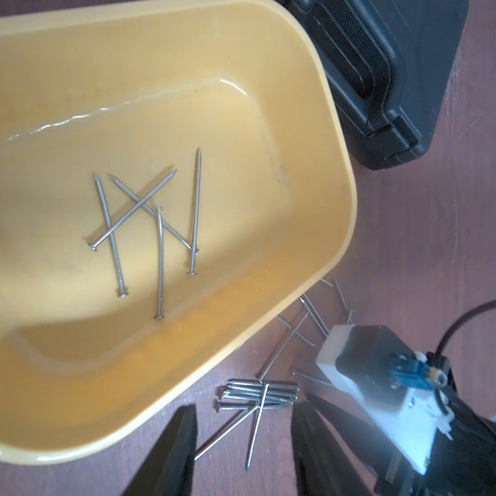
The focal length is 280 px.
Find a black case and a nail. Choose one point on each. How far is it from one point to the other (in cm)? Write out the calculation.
Black case: pixel (386, 44), depth ~ 22.0 cm
Nail: pixel (171, 174), depth ~ 19.8 cm
Difference across the image ~ 19.4 cm
Depth difference = 22.0 - 19.8 = 2.2 cm
Straight-line distance = sqrt(difference across the image**2 + depth difference**2) = sqrt(19.4**2 + 2.2**2) = 19.5 cm
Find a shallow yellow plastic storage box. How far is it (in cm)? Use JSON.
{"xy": [3, 107], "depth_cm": 13.9}
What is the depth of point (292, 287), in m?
0.18
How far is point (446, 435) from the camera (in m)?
0.19
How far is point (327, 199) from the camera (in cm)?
21.5
